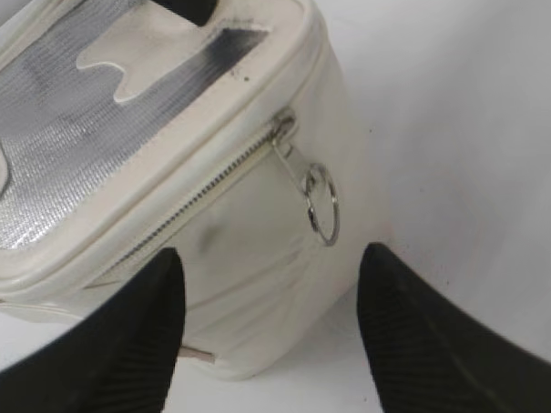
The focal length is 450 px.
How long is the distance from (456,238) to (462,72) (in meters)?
0.119

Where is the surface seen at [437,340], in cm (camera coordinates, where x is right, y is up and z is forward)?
(2.7, -2.2, 7.6)

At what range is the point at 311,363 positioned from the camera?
23.2cm

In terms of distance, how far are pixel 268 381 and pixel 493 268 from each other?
130 millimetres

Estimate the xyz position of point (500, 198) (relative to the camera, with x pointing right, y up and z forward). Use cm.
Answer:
(12.4, 0.4, 24.9)

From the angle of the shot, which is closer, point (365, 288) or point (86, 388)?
point (86, 388)

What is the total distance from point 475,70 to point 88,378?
29.9 centimetres

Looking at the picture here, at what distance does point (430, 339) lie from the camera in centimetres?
7.7

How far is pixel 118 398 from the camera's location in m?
0.076

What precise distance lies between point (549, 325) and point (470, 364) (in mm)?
177

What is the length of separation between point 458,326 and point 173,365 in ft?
0.222

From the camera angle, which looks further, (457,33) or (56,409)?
(457,33)

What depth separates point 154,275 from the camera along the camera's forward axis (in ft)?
0.331

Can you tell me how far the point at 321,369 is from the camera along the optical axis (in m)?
0.229

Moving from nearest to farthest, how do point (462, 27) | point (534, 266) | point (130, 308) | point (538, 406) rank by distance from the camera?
1. point (538, 406)
2. point (130, 308)
3. point (534, 266)
4. point (462, 27)

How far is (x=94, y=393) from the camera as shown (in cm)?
6.6

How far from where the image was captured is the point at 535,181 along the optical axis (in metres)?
0.246

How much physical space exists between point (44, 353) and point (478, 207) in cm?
23.3

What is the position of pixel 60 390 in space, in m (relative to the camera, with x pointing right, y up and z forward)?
(-0.030, -0.026, 0.064)

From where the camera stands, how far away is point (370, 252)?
0.113 m

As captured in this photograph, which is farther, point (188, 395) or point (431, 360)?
point (188, 395)

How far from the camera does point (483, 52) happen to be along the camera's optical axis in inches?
11.66

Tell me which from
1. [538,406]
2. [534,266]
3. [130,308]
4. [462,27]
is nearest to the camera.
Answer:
[538,406]
